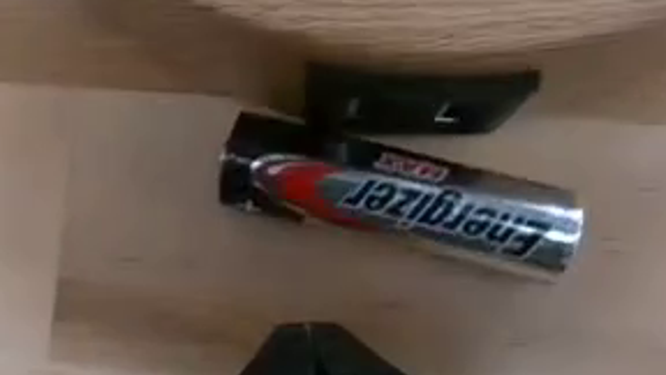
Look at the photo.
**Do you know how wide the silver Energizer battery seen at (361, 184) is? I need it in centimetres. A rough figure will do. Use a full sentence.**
The width across the silver Energizer battery seen at (361, 184) works out to 1 centimetre.

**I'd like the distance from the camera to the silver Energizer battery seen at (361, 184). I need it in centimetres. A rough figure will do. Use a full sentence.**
Relative to the camera, the silver Energizer battery seen at (361, 184) sits at a depth of 11 centimetres.

